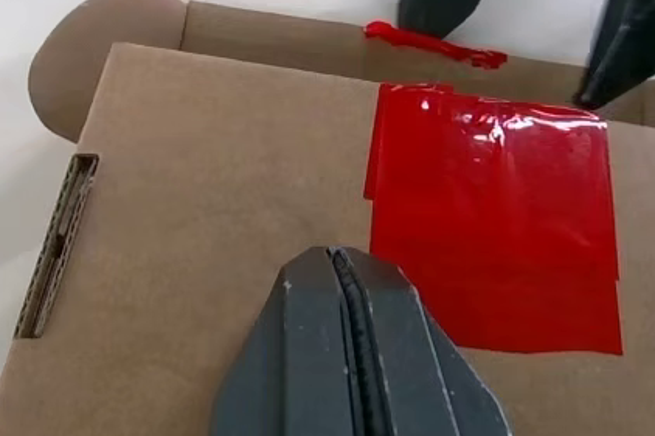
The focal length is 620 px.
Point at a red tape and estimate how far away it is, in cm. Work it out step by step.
Location: (489, 191)
Edges: (373, 219), (613, 219)
Size in pixels = 613 - 373 = 240 px
Real size ≈ 4.2 cm
Depth = focal length × real size / size in pixels = 620 × 4.2 / 240 = 10.8 cm
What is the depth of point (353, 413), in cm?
6.0
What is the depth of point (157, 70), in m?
0.116
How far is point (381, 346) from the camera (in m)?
0.065
